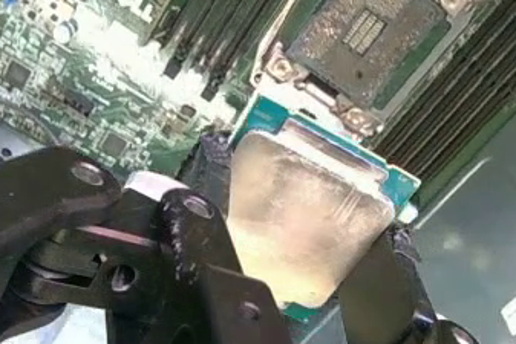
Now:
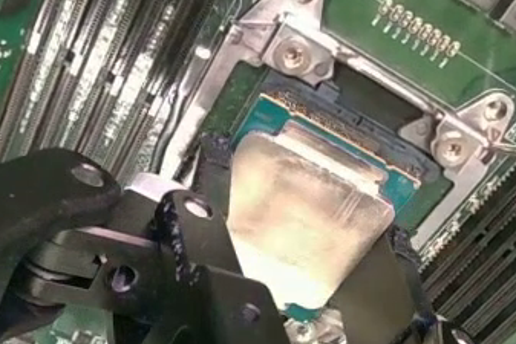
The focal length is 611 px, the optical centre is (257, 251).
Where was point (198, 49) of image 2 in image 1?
out of view
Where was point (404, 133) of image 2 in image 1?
out of view
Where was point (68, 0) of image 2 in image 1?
out of view
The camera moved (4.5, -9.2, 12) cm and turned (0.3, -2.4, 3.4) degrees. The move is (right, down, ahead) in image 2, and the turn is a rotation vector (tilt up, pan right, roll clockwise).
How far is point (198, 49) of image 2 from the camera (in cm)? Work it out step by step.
In image 1: out of view, so can't triangulate
Estimated depth ≈ 14.2 cm
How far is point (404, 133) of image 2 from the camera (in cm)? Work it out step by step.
In image 1: out of view, so can't triangulate
Estimated depth ≈ 15.1 cm
